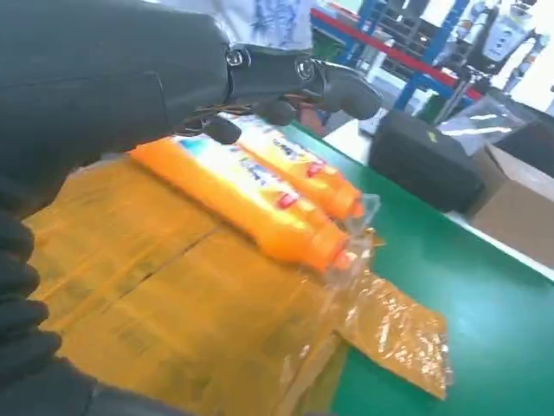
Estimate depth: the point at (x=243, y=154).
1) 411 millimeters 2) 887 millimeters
1

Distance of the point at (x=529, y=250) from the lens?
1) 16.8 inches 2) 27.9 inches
2

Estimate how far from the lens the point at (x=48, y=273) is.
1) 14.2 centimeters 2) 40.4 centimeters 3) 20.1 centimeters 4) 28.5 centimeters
4

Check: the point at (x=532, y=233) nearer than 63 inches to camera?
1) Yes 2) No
1

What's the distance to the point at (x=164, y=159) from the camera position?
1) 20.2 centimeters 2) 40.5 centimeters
2

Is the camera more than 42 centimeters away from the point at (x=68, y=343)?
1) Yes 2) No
2

